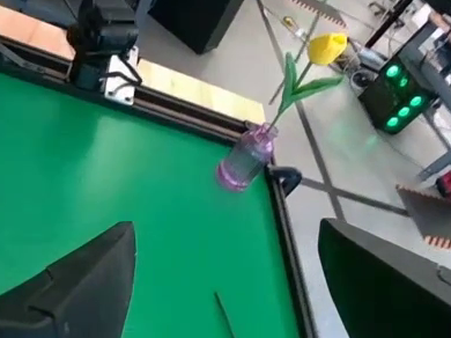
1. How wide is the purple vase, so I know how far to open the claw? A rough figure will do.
6 centimetres
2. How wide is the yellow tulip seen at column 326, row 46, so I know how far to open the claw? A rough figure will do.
4 centimetres
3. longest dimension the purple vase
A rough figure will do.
13 centimetres
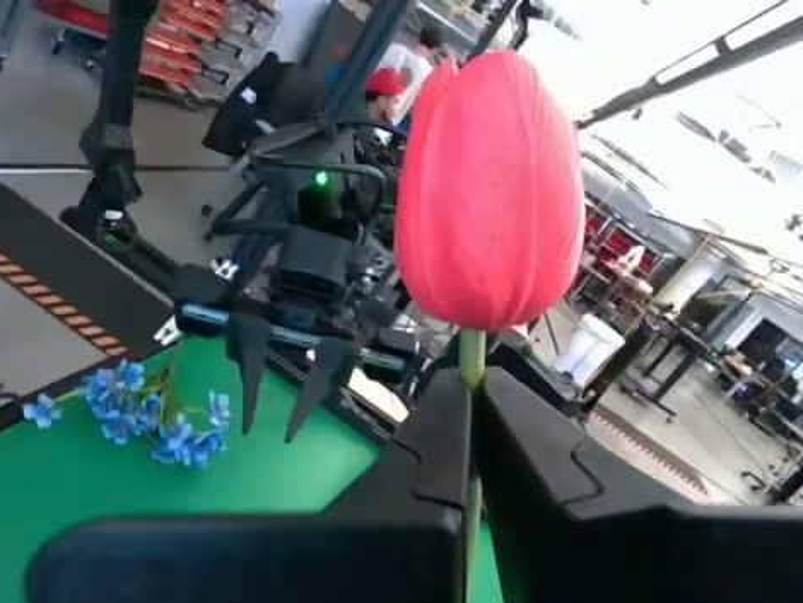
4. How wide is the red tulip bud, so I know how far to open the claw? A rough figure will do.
3 centimetres
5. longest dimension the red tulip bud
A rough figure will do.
4 centimetres
